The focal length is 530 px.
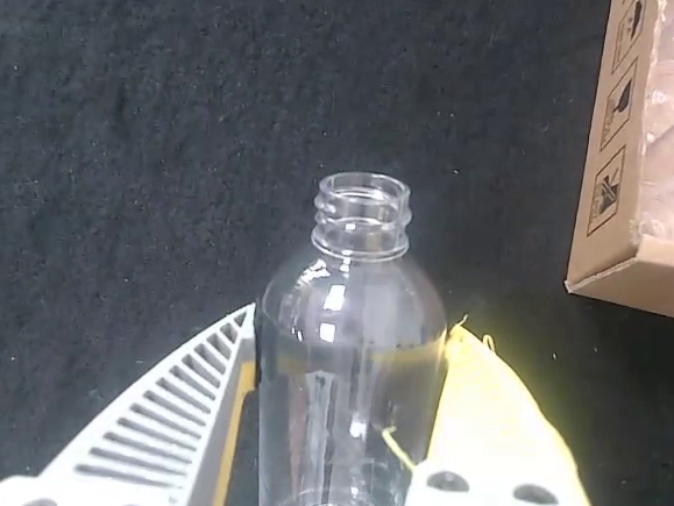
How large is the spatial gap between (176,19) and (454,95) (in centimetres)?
13.0

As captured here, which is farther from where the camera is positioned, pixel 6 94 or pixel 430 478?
pixel 6 94

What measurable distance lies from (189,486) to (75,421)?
12.8 centimetres

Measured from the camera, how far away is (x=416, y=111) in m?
0.216

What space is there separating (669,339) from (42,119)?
0.848 ft

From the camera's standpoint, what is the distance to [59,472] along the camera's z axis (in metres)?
0.079

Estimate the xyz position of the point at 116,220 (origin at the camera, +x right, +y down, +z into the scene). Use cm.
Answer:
(-8.7, -1.3, 20.7)

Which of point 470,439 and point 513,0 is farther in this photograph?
point 513,0

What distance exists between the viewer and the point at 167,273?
0.199 meters

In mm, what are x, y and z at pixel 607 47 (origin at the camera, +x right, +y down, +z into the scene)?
(108, -82, 215)

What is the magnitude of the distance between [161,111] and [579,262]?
174 millimetres

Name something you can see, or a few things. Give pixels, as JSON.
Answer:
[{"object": "uncapped clear bottle", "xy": [348, 366]}]

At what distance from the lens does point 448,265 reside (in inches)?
7.70

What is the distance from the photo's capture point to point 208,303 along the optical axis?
19.5 centimetres

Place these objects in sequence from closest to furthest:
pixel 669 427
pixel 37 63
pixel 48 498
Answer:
pixel 48 498, pixel 669 427, pixel 37 63

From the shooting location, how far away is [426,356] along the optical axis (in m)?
0.111

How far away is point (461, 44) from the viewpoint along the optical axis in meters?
0.225

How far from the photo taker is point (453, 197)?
20.4 centimetres
